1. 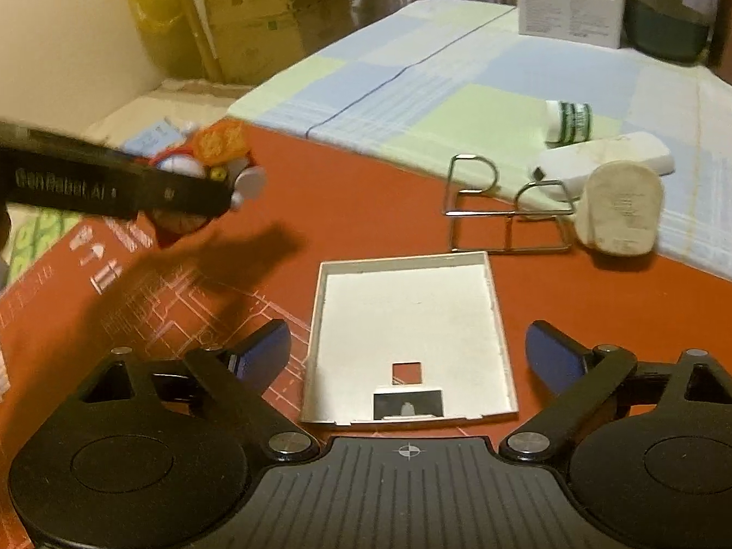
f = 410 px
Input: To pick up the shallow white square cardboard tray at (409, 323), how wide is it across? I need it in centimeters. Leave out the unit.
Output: 9.1
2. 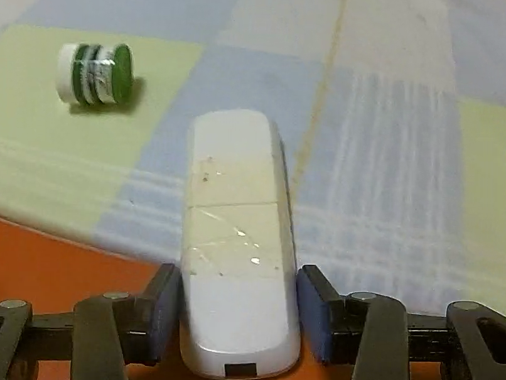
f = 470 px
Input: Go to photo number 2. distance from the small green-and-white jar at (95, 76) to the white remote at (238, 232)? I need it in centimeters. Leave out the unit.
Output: 11.5
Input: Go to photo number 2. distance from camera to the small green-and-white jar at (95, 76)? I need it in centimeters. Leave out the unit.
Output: 21.6
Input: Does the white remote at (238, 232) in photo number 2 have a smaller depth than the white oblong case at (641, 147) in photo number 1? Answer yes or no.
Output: Yes.
